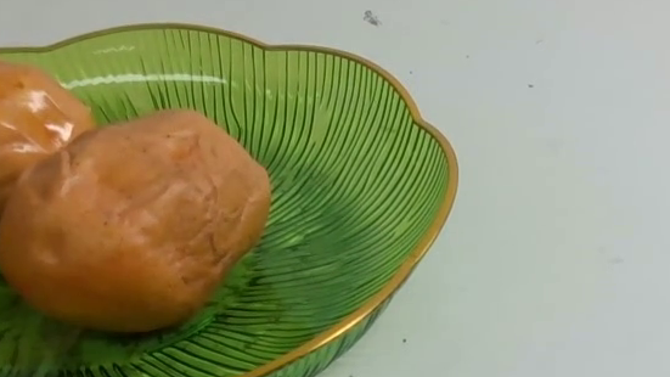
Which is closer: the spot at pixel column 5, row 361, the spot at pixel column 379, row 23? the spot at pixel column 5, row 361
Could you figure out which of the spot at pixel column 479, row 84 and the spot at pixel column 100, row 259 is farther away? the spot at pixel column 479, row 84
Does the spot at pixel column 62, row 318 sit beyond the 90 centimetres mark from the camera? no
I'm wondering how far the spot at pixel column 62, row 318 is from the spot at pixel column 379, row 23. Report lengths in centimetres. about 29.5 centimetres
Depth to the spot at pixel column 169, row 18, please. Report lengths in centimetres. about 61.1 centimetres
The spot at pixel column 161, row 264 — depth (centimetres)? about 34.1 centimetres
I'm wondering how far the spot at pixel column 100, row 259 is from the spot at pixel column 5, row 361. Report lengths in centimetres. about 6.3 centimetres
